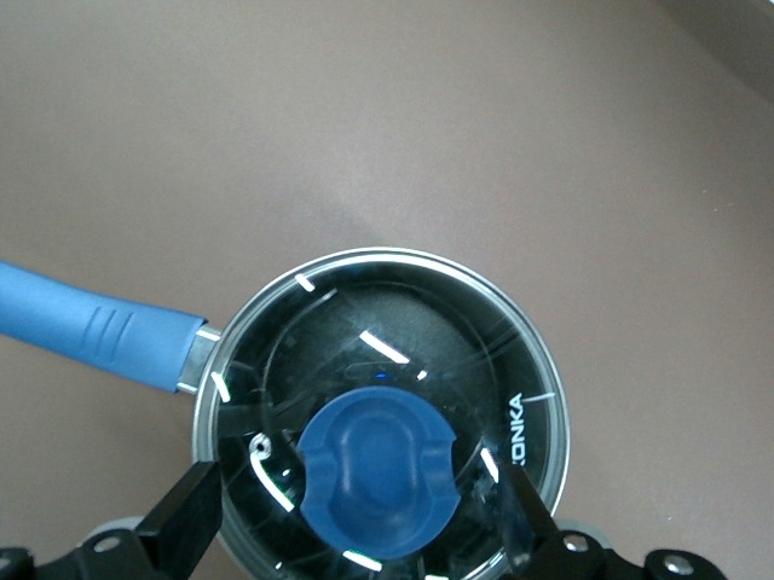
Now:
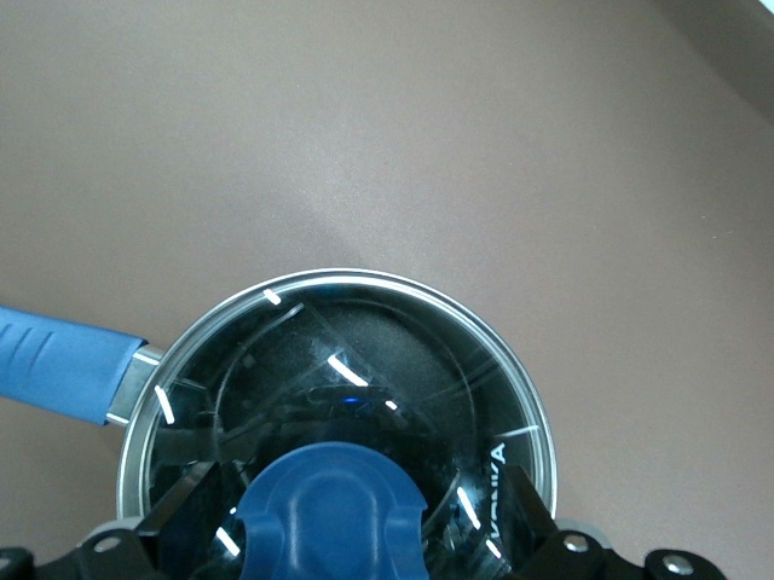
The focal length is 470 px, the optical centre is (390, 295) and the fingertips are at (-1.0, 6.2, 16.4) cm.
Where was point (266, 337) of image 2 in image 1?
[304, 320]
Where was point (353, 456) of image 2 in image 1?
[392, 397]
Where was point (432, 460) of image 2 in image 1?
[459, 420]
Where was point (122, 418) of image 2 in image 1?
[191, 386]
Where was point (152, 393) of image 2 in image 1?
[215, 366]
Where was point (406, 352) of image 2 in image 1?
[431, 327]
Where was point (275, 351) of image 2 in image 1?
[313, 330]
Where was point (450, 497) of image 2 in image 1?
[475, 458]
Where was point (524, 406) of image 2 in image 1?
[541, 372]
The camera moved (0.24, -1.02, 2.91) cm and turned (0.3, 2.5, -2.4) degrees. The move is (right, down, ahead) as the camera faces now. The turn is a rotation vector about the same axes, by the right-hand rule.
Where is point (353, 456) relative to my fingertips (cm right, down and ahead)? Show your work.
In image 1: (392, 397)
Lens distortion: small
Corrected for the turn = (392, 397) rotated by (-0.3, -2.5, 2.4) degrees = (367, 399)
Disparity in y = 399 - 456 = -57 px
Pixels from centre = 399 - 295 = 104 px
Depth = (focal length × move down - pixels from centre × move ahead) / disparity = (470 × (-1.02) - 104 × 2.91) / (-57) = (-479.4 - 302.64) / (-57) = -782.04 / (-57) = 13.7 cm
Right of the camera = (x - centre x) × depth / focal length = (353 - 390) × 13.7 / 470 = -1.1 cm
Down from the camera = (y - centre y) × depth / focal length = (456 - 295) × 13.7 / 470 = 4.7 cm
From the fingertips = (right, down, depth) - fingertips = (-1.1, 4.7, 13.7) - (-1.0, 6.2, 16.4) = (-0.1, -1.5, -2.7) cm
If I closed now, would that point be between the fingertips? maybe
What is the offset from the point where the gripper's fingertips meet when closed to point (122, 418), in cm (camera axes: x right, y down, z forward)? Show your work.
In image 1: (191, 386)
Lens distortion: small
Corrected for the turn = (191, 386) rotated by (-0.3, -2.5, 2.4) degrees = (162, 381)
Disparity in x = 162 - 122 = 40 px
Pixels from centre = 162 - 390 = -228 px
Depth = (focal length × move right - pixels from centre × move ahead) / disparity = (470 × 0.24 - (-228) × 2.91) / 40 = (112.8 - (-663.48)) / 40 = 776.28 / 40 = 19.4 cm
Right of the camera ≈ -11.2 cm
Down from the camera ≈ 5.2 cm
From the fingertips = (right, down, depth) - fingertips = (-11.2, 5.2, 19.4) - (-1.0, 6.2, 16.4) = (-10.2, -1.0, 3.0) cm
If I closed now, would that point be between the fingertips? no
